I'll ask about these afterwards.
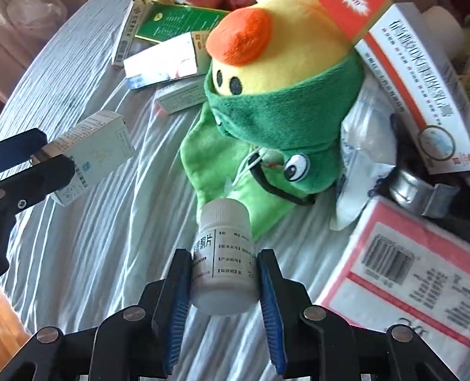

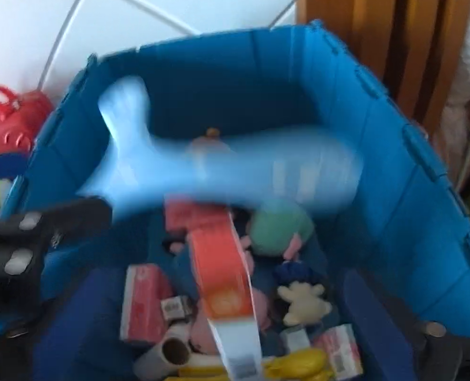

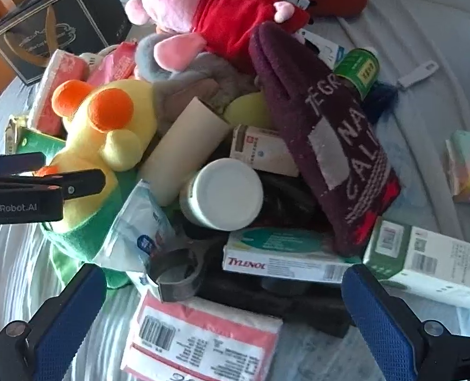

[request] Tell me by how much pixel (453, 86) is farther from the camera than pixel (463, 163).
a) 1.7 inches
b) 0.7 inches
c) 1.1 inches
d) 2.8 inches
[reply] d)
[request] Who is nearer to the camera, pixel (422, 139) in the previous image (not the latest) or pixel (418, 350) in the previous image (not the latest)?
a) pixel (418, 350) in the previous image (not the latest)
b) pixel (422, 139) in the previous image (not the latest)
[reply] a)
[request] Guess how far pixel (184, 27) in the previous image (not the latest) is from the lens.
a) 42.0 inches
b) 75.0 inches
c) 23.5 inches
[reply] c)
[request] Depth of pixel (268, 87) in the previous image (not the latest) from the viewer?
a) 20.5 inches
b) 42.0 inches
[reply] a)
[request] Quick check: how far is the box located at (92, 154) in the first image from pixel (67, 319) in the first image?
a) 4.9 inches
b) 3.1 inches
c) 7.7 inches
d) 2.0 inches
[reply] c)
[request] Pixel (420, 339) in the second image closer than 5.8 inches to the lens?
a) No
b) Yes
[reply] b)
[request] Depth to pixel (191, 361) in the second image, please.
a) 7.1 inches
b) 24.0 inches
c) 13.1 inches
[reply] c)
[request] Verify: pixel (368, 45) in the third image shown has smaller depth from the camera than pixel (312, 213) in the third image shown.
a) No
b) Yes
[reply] a)
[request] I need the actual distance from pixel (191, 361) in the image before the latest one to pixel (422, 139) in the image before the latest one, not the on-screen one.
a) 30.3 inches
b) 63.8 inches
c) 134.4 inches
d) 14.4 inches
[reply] d)
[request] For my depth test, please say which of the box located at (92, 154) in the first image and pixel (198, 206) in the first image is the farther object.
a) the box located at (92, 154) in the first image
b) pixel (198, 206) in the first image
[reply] b)
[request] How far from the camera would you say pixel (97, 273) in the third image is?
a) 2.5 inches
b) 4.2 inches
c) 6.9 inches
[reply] b)
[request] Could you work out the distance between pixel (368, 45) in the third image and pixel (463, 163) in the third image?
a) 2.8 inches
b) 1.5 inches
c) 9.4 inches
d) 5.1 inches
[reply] c)
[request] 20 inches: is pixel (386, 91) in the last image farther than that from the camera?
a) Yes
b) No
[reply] b)
